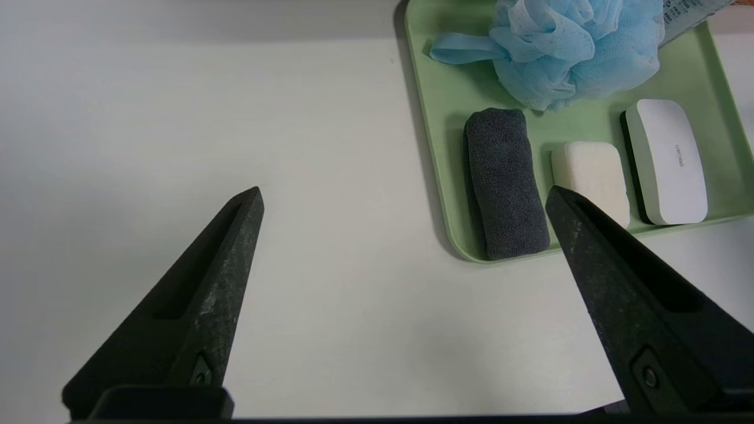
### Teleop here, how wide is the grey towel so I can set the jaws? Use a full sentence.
The physical width of the grey towel comes out to 4.9 cm.

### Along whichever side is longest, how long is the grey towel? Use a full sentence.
Judging from the image, the grey towel is about 12.6 cm long.

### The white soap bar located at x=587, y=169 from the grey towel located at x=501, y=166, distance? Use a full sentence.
The Euclidean distance from the white soap bar located at x=587, y=169 to the grey towel located at x=501, y=166 measures 9.8 cm.

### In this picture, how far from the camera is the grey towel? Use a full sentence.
From the lens, the grey towel is about 31.1 cm away.

